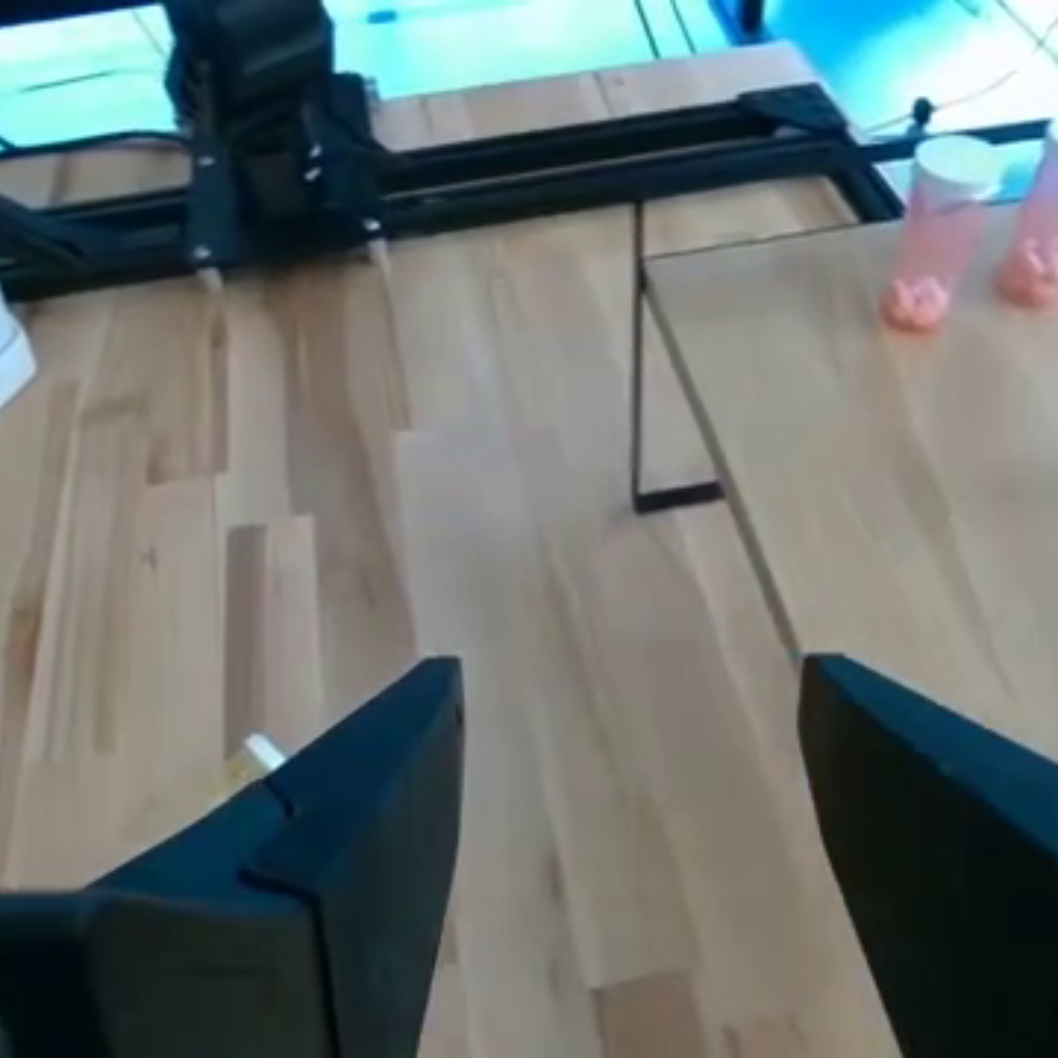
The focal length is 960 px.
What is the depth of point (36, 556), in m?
0.474
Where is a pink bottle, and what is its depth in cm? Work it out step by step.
Pixel: (959, 163)
Endpoints: (917, 331), (964, 137)
Size in the image = √((964 - 917)² + (331 - 137)²) = 200 px
Physical size ≈ 6.4 cm
Depth = focal length · physical size / size in the image = 960 · 6.4 / 200 = 30.7 cm
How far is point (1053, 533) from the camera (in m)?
0.281
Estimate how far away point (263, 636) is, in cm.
44.1
